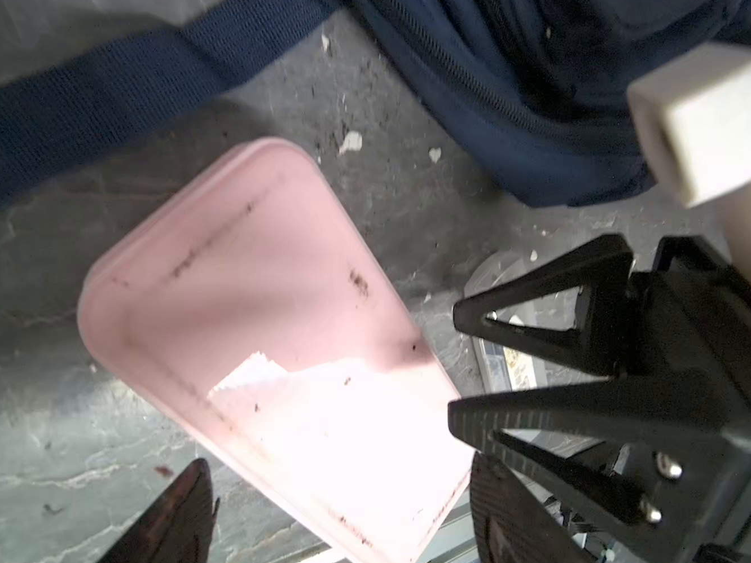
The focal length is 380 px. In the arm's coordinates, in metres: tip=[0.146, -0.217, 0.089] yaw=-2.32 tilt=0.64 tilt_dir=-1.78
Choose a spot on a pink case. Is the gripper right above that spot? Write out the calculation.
Pink case: pixel (262, 323)
Going straight down, the gripper lands at: (265, 403)
Offset right in the image ≈ -0.001 m
Offset up in the image ≈ 0.028 m
Image right, in the arm's axes = (cos(yaw), sin(yaw)) = (cos(-2.32), sin(-2.32)) = (-0.681, -0.732)
Image up, in the arm's axes = (-sin(yaw), cos(yaw)) = (0.732, -0.681)
Move = offset right · image right + offset up · image up = -0.001 · (-0.681, -0.732) + 0.028 · (0.732, -0.681) = (0.021, -0.018) m
Goal = tip + move = (0.146, -0.217) + (0.021, -0.018) = (0.167, -0.235) m
Length of the move = √(0.021² + (-0.018)²) = 0.028 m
Lined up (within 0.02 m)? 0.028 ≥ 0.02, so no
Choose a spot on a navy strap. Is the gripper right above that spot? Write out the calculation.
Navy strap: pixel (39, 117)
Going straight down, the gripper lands at: (265, 403)
Offset right in the image ≈ -0.058 m
Offset up in the image ≈ 0.089 m
Image right, in the arm's axes = (cos(yaw), sin(yaw)) = (cos(-2.32), sin(-2.32)) = (-0.681, -0.732)
Image up, in the arm's axes = (-sin(yaw), cos(yaw)) = (0.732, -0.681)
Move = offset right · image right + offset up · image up = -0.058 · (-0.681, -0.732) + 0.089 · (0.732, -0.681) = (0.105, -0.018) m
Goal = tip + move = (0.146, -0.217) + (0.105, -0.018) = (0.251, -0.235) m
Length of the move = √(0.105² + (-0.018)²) = 0.107 m
Lined up (within 0.02 m)? 0.107 ≥ 0.02, so no
